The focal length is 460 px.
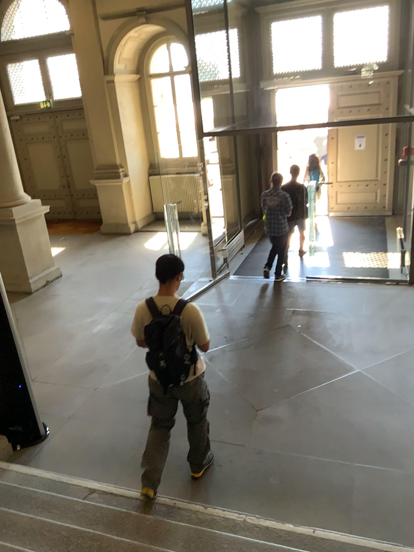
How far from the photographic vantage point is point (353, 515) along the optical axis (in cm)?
314

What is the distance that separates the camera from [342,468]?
11.7 feet

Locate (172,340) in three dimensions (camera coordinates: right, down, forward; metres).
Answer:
(-0.22, 0.46, 2.97)

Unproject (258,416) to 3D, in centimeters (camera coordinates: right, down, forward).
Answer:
(49, 135, 423)

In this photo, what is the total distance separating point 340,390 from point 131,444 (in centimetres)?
205

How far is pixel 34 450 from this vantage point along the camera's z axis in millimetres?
4004

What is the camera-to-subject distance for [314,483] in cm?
346

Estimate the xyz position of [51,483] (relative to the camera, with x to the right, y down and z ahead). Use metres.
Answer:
(-1.15, 1.58, 3.41)

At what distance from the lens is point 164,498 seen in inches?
129

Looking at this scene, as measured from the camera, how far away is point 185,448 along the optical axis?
395cm

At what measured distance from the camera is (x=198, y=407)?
3.46 metres

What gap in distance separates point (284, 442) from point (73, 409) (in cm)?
209

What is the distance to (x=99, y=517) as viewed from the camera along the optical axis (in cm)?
295

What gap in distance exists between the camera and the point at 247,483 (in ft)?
11.5
